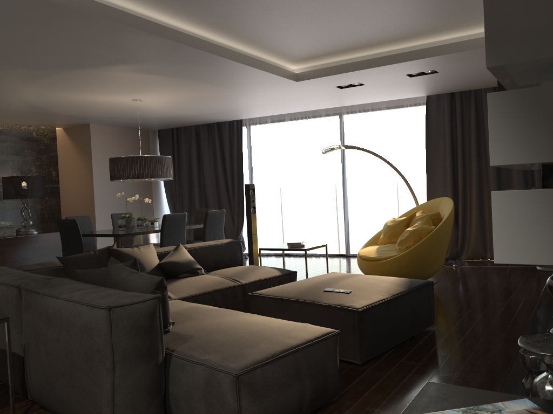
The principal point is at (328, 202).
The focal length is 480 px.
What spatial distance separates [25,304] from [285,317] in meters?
1.59

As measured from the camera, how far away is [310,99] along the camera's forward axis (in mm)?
6983

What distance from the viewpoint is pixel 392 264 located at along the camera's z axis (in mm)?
5087

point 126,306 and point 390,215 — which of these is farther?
point 390,215

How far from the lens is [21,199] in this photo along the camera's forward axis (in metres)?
7.73

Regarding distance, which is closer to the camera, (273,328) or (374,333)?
(273,328)

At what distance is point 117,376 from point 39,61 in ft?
12.0

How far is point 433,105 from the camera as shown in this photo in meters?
7.19

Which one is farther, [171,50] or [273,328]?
[171,50]

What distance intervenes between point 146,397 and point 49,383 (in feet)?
1.96

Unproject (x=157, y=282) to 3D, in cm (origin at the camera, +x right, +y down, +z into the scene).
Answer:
(-90, 42, 249)

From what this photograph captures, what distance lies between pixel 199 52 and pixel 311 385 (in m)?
3.32

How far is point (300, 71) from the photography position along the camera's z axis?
5925 mm

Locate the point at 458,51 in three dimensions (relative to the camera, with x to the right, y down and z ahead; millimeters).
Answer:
(1331, -1545, 4859)

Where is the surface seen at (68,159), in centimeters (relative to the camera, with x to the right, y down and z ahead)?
(-461, -76, 843)

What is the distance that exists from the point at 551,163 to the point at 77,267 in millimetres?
3695

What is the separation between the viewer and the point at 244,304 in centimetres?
406

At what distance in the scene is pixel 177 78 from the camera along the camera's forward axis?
537 cm

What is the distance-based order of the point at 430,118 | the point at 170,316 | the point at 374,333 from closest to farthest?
the point at 170,316 < the point at 374,333 < the point at 430,118

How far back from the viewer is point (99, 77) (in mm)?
5188

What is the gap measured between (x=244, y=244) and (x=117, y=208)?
2355mm

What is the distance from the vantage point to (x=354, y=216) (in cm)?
818

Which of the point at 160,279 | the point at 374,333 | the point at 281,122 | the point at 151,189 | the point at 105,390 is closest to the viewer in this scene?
the point at 105,390
